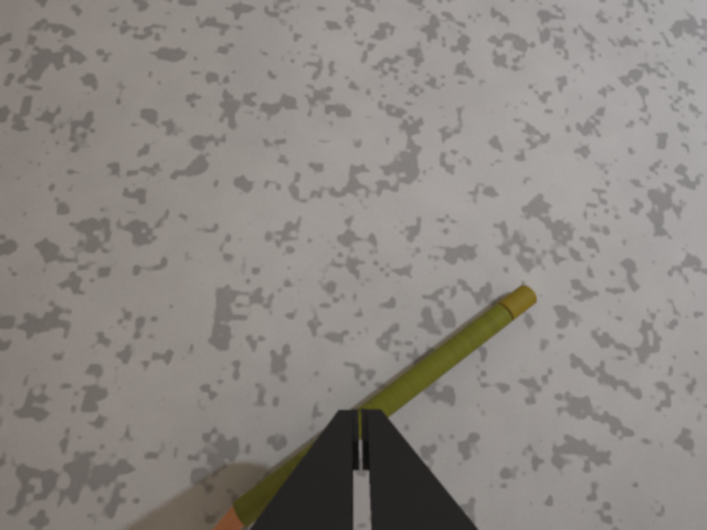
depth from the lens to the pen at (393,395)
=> Its depth is about 142 millimetres.
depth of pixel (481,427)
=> Its depth is about 150 millimetres.
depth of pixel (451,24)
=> Its depth is about 191 millimetres.
